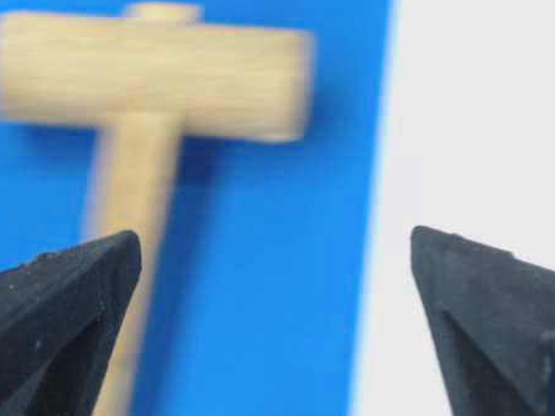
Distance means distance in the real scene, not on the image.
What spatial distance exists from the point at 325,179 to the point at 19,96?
0.388 feet

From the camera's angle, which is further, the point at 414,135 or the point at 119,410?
the point at 414,135

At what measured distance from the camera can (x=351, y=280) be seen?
0.953 feet

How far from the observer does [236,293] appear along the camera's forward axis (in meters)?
0.288

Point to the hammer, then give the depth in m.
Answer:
(148, 70), 0.293 m

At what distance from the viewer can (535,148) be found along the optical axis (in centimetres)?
31.5

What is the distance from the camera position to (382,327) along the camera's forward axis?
28.4 cm

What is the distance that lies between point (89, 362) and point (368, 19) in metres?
0.241

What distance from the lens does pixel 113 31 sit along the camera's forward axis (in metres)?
0.297

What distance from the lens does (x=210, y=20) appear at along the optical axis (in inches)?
13.47

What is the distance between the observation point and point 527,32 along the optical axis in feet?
1.114

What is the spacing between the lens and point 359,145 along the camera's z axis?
1.033 ft

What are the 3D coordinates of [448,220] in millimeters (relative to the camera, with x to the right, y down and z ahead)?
(64, 5, 301)

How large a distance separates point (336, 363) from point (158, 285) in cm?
6.9

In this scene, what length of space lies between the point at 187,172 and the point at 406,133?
87 mm

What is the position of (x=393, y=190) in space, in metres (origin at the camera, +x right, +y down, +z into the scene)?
(0.044, -0.007, 0.307)
